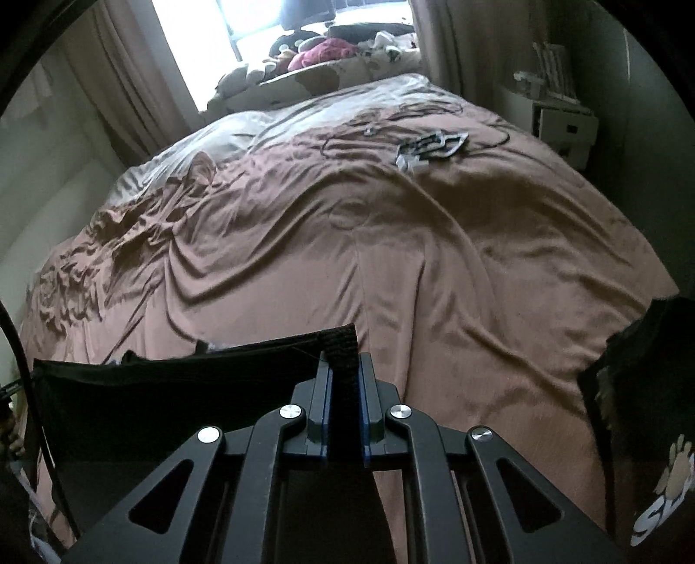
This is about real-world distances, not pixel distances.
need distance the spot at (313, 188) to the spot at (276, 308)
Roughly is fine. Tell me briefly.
About 20 cm apart.
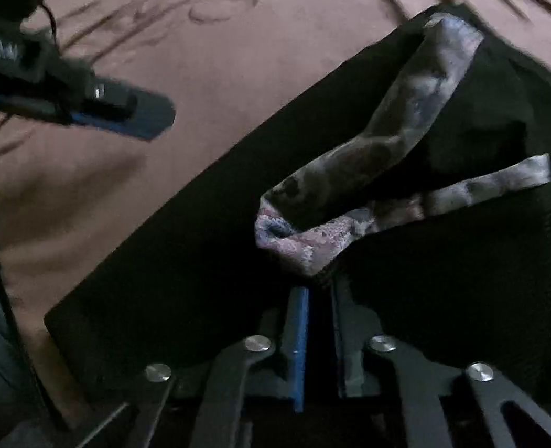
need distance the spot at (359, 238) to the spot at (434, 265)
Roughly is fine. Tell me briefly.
About 3 cm apart.
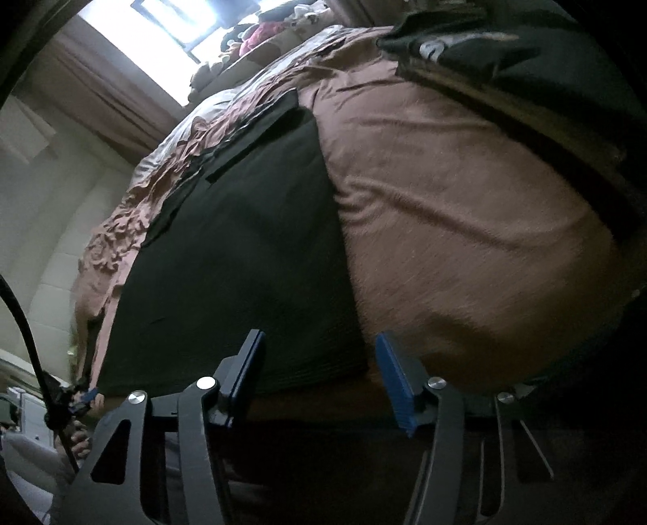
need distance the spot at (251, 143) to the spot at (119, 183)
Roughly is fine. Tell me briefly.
About 159 cm apart.
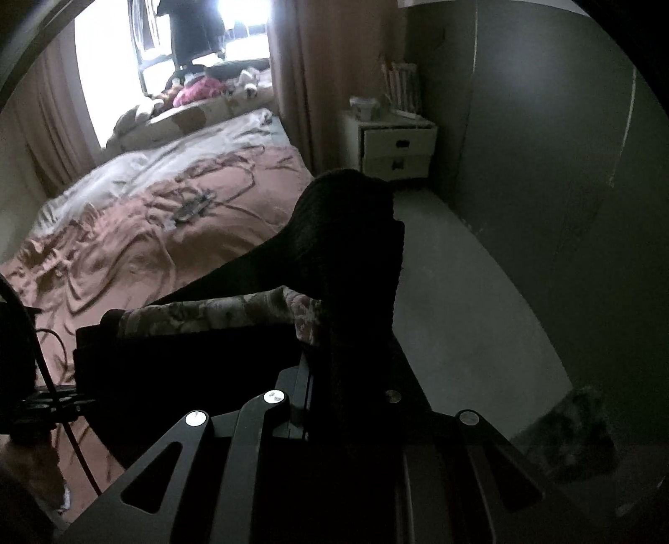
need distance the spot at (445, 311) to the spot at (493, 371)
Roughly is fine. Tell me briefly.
About 29 cm apart.
